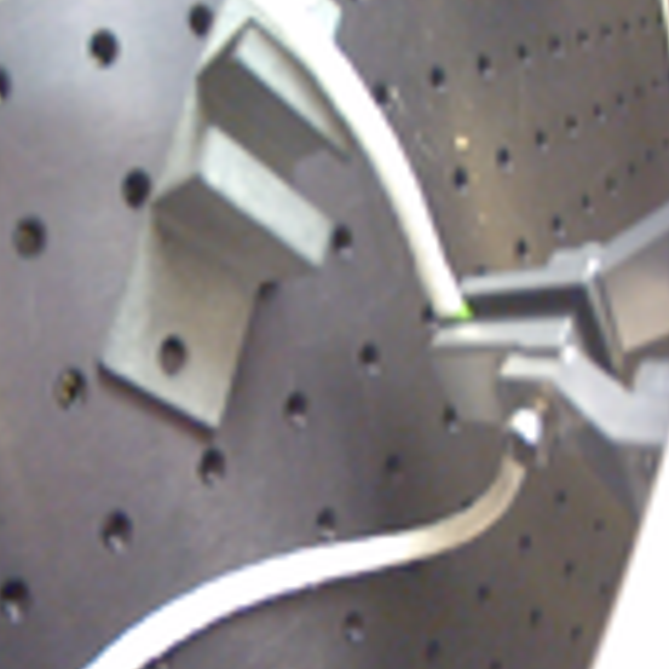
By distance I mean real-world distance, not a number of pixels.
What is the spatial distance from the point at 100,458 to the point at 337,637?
0.072m

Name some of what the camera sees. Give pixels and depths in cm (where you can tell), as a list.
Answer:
- cable (418,233)
- fixture (216,216): 11.0 cm

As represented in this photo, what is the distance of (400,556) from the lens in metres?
0.145

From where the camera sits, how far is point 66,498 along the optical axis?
0.359ft

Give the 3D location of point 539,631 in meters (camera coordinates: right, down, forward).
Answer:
(0.076, 0.082, 0.206)

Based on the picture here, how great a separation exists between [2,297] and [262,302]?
0.188ft

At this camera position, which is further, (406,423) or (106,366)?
(406,423)

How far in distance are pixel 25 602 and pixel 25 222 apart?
0.188ft

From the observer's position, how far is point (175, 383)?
12.1cm

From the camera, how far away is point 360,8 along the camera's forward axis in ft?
0.506

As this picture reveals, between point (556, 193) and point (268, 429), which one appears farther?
point (556, 193)

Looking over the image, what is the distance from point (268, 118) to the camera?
121mm

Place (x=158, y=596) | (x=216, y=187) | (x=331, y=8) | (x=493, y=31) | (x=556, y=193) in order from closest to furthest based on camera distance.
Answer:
(x=216, y=187), (x=158, y=596), (x=331, y=8), (x=493, y=31), (x=556, y=193)

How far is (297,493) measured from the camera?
142 mm

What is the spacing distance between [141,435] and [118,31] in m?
0.063

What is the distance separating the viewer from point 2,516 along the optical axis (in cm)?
10.2

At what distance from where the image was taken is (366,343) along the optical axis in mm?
156

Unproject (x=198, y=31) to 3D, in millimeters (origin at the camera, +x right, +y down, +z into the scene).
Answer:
(-32, -55, 136)
